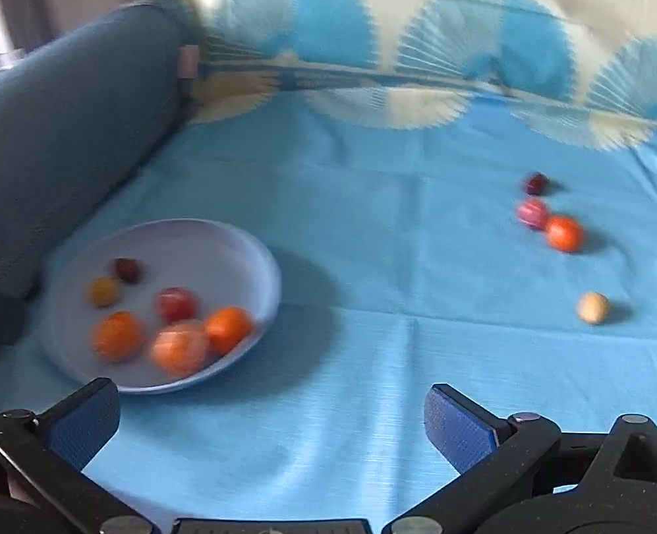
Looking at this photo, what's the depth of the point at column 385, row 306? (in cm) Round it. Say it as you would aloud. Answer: Forty-one centimetres.
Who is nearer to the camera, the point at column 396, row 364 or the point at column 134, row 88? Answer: The point at column 396, row 364.
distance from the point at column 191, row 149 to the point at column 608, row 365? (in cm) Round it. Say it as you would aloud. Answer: Fifty-five centimetres.
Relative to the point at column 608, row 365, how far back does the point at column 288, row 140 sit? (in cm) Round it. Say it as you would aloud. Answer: Twenty-seven centimetres.
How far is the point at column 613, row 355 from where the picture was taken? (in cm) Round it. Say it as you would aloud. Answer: Thirty-six centimetres.
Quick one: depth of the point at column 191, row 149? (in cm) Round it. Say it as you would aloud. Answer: Sixty-three centimetres.
